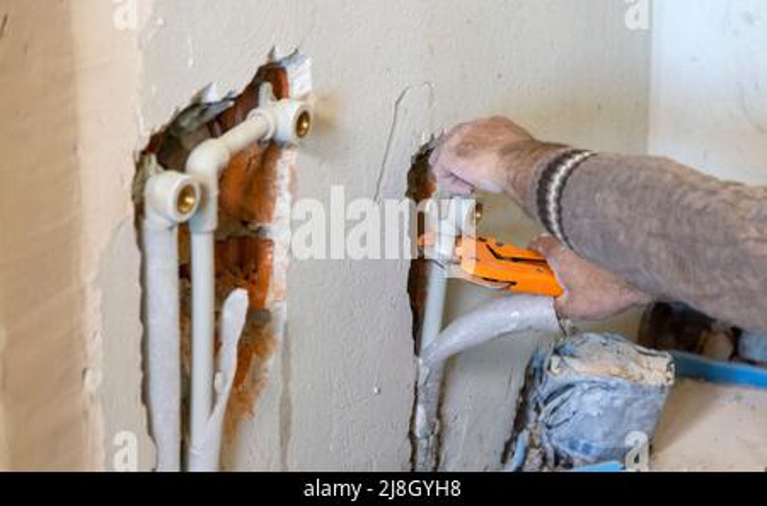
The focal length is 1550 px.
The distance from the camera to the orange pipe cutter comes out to 4.8 ft.
